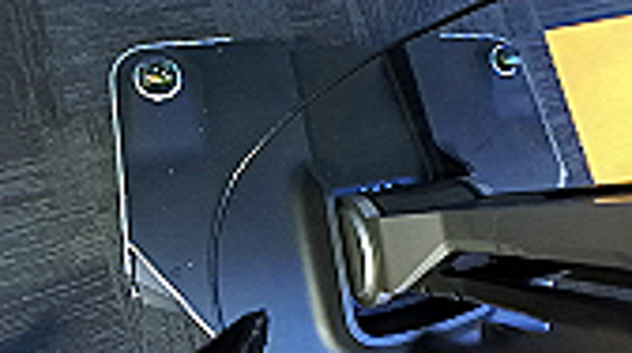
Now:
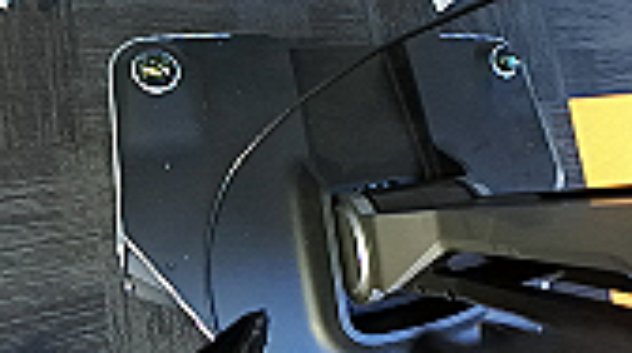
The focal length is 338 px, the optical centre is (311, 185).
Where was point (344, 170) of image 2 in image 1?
[346, 173]
